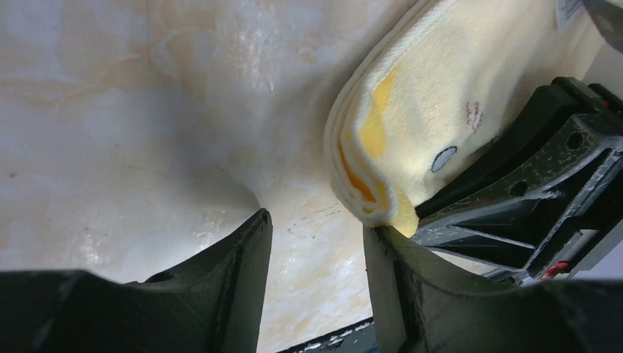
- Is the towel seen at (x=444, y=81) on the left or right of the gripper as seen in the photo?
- Right.
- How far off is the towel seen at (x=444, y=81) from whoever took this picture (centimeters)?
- 15.7cm.
